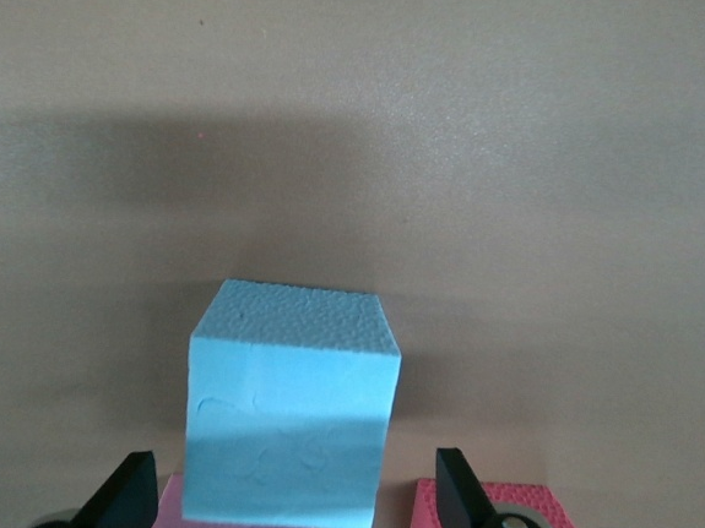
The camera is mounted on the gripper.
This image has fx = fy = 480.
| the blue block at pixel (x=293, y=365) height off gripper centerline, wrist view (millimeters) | up: 40 |
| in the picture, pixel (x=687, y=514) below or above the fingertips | below |
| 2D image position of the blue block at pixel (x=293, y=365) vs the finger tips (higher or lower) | higher |
